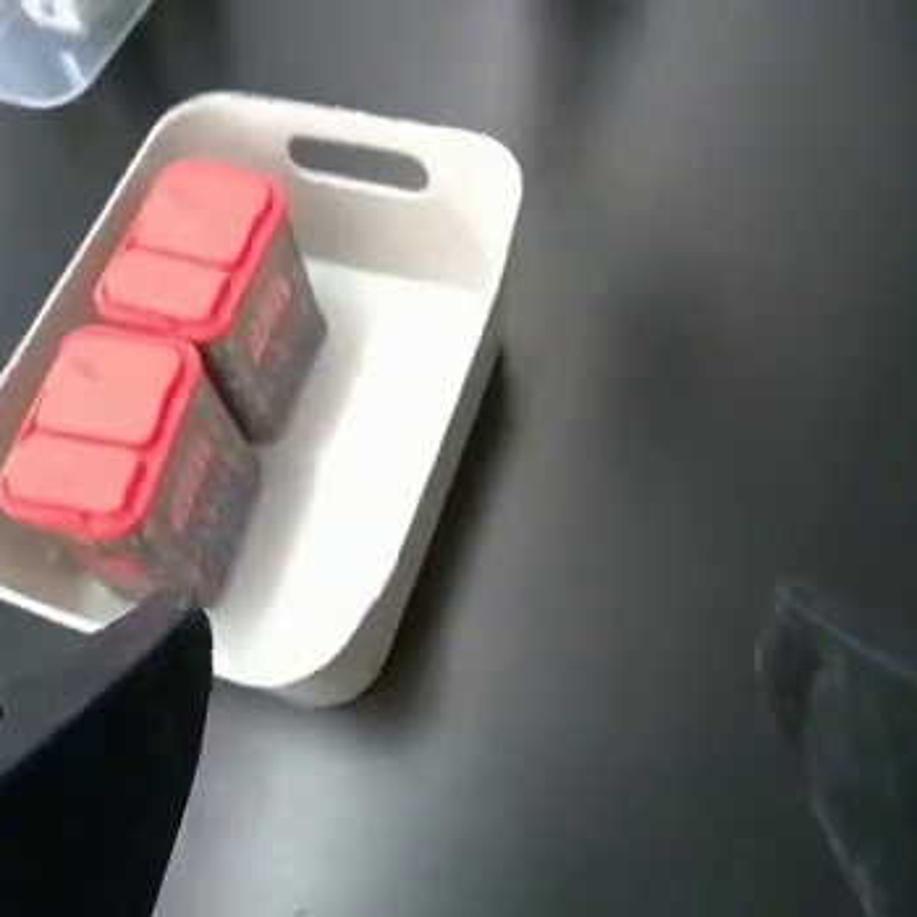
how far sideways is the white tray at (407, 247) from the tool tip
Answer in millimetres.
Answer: Left 11 mm
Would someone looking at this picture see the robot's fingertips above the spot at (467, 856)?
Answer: Yes
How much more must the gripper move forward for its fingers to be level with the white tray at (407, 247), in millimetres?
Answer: 256 mm
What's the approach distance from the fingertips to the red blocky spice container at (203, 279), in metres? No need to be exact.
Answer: 0.18 m
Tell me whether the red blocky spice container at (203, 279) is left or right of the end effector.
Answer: Left
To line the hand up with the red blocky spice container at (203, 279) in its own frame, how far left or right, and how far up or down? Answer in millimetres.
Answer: Left 76 mm, up 23 mm
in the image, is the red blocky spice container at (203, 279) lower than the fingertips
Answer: No
